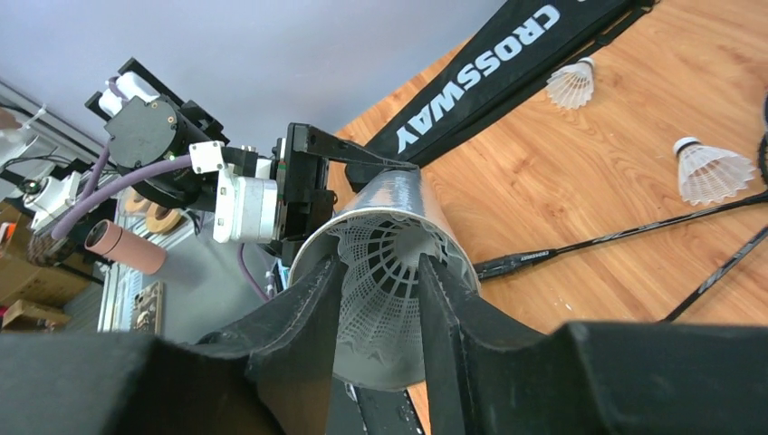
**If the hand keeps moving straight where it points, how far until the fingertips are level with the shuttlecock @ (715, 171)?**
About 206 millimeters.

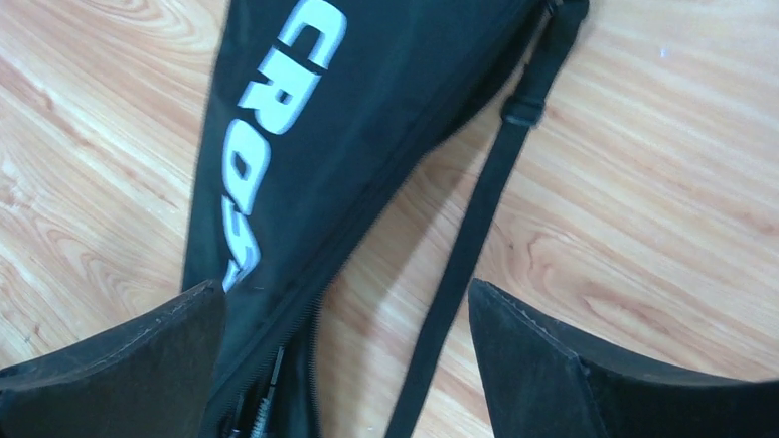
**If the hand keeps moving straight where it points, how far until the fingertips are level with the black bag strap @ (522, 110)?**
About 152 millimeters.

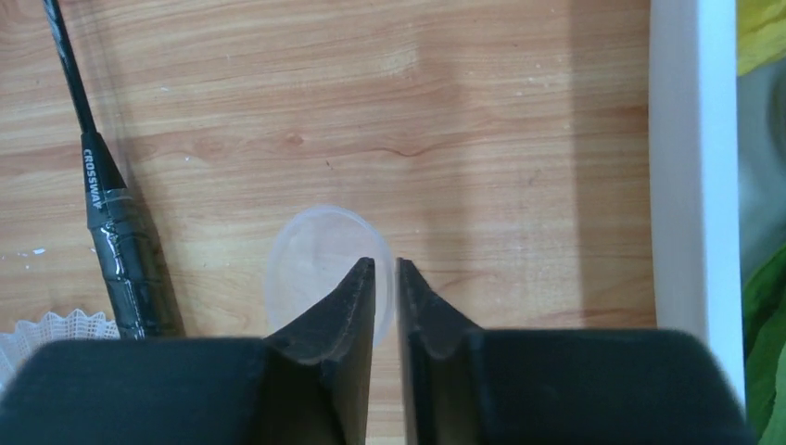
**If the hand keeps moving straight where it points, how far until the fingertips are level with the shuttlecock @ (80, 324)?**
About 20 millimeters.

